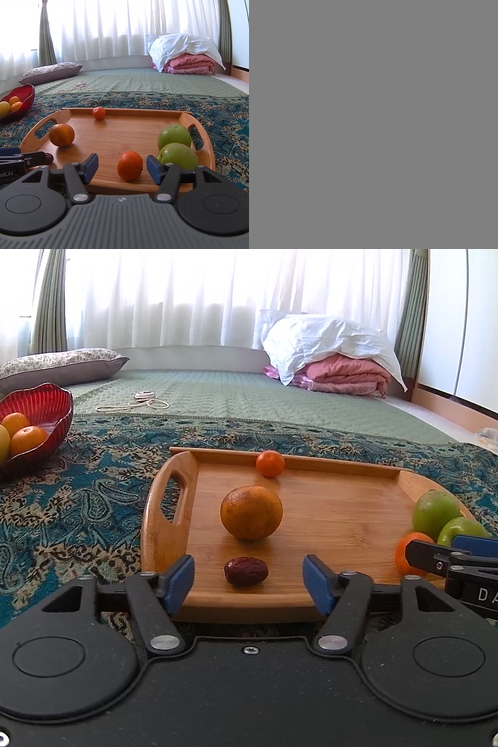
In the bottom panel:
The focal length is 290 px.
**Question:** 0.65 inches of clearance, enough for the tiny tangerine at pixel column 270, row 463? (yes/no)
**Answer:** no

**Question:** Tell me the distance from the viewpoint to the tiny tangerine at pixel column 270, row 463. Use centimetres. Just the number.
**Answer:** 35

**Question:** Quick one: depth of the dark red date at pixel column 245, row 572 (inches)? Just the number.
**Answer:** 8

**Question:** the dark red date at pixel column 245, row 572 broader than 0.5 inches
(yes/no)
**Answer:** yes

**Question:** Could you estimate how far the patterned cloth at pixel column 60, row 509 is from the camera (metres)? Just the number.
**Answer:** 0.26

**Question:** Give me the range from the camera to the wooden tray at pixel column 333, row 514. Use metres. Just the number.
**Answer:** 0.30

